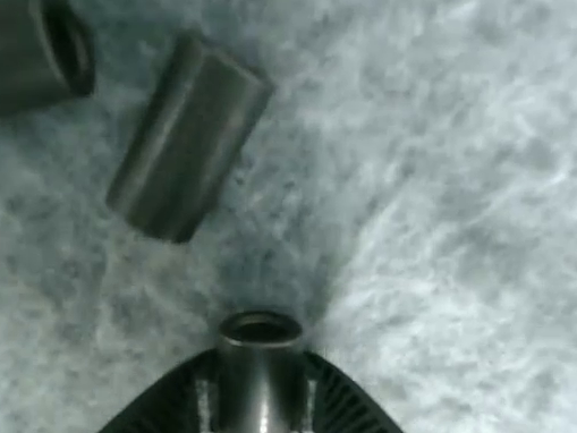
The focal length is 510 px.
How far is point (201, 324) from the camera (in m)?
0.118
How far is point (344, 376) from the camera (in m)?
0.113
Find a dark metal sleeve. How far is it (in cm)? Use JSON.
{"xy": [261, 426], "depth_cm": 10.9}
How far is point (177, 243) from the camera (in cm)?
10.4
